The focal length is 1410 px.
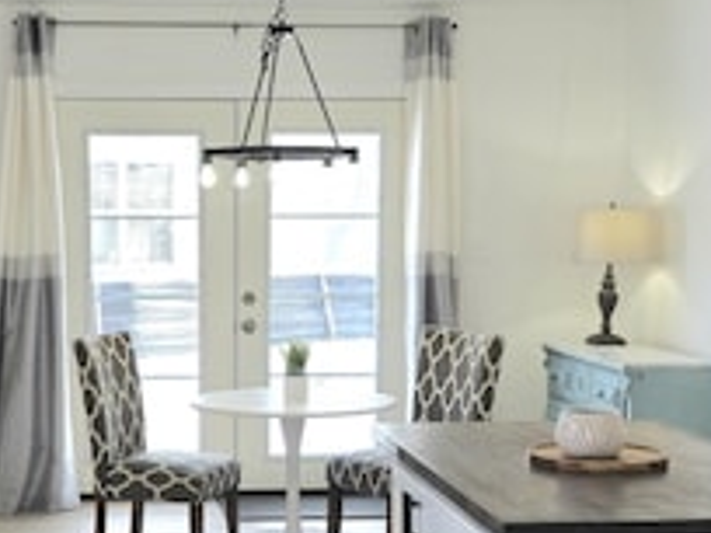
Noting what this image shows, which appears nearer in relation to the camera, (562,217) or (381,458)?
(381,458)

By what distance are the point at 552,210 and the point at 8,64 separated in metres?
2.78

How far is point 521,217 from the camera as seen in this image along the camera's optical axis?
720 cm

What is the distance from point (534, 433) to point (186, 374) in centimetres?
363

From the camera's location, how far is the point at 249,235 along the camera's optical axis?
22.9 feet

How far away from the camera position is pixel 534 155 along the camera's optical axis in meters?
7.22

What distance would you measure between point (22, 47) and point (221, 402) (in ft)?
7.81

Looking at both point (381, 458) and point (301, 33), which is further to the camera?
point (301, 33)

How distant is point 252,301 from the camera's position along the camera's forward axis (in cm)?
700

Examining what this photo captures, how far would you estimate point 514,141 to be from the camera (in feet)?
23.6

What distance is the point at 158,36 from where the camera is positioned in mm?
6885

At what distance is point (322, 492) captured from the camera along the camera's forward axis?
23.5 feet

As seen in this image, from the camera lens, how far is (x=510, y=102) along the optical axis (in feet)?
23.6

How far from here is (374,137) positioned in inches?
280

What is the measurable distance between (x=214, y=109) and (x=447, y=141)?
115 cm

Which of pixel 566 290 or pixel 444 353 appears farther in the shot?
pixel 566 290

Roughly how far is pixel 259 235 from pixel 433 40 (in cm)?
126

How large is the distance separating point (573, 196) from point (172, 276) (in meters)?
2.04

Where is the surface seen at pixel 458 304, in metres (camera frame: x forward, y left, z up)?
(7.07, -0.49, -0.19)

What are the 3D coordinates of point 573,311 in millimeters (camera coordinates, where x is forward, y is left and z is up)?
(7261, -1077, -234)

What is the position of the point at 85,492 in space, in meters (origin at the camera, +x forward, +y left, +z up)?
(6.87, 1.34, -1.13)
